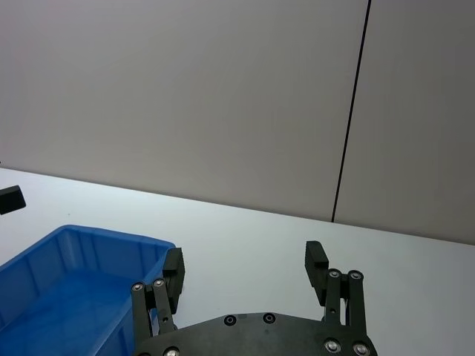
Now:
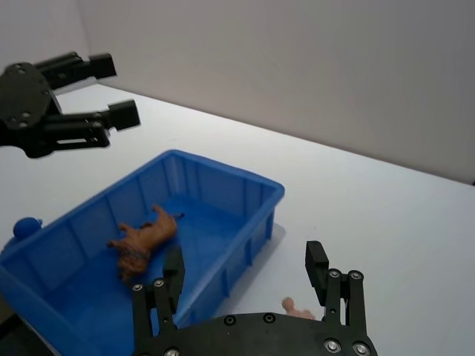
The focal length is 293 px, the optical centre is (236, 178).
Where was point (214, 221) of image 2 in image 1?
[113, 289]
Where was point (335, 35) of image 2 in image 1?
[210, 115]
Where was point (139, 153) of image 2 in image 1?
[29, 234]
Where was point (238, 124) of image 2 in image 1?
[137, 193]
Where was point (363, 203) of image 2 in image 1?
[250, 249]
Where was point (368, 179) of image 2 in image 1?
[253, 228]
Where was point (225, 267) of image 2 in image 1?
[122, 326]
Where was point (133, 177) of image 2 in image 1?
[22, 258]
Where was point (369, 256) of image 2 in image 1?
[256, 294]
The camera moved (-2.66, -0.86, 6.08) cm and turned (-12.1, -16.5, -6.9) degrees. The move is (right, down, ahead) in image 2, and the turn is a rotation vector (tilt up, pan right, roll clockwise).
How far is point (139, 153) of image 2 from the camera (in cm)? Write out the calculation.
In image 1: (29, 234)
Lens distortion: small
Corrected for the turn = (29, 234) rotated by (12.1, 16.5, 6.9) degrees = (137, 151)
Parallax in x = 137 − 139 = -2 px, too small to triangulate
Depth ≈ 53.6 cm
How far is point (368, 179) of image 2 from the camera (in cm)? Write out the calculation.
In image 1: (253, 228)
Lens distortion: small
Corrected for the turn = (253, 228) rotated by (12.1, 16.5, 6.9) degrees = (338, 173)
Parallax in x = 338 − 368 = -30 px
Pixels from centre = 338 − 236 = 102 px
Depth = (focal length × move right − pixels from centre × move ahead) / parallax = (293 × (-2.66) − 102 × 6.08) / (-30) = (-779.38 − 620.16) / (-30) = -1399.54 / (-30) = 46.7 cm
